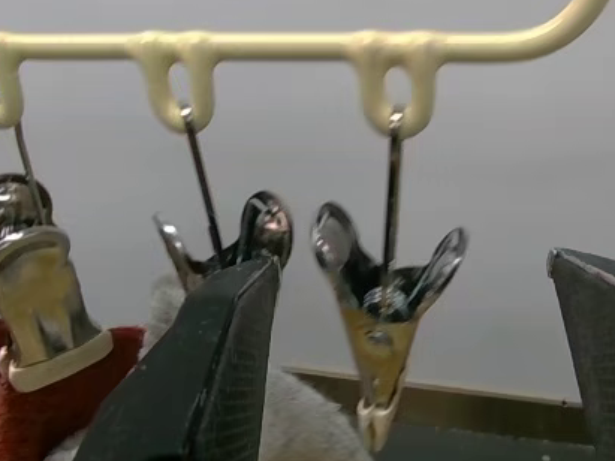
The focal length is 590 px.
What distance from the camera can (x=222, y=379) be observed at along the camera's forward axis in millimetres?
73

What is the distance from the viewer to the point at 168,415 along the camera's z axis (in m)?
0.066

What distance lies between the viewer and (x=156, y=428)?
0.213 feet

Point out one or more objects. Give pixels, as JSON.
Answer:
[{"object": "empty clip", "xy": [382, 303]}]

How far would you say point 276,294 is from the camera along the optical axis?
0.356 ft

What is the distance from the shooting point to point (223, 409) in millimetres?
73

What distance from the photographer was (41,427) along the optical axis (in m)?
0.146

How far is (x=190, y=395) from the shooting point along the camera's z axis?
68 mm

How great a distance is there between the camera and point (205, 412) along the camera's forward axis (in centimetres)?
6.7
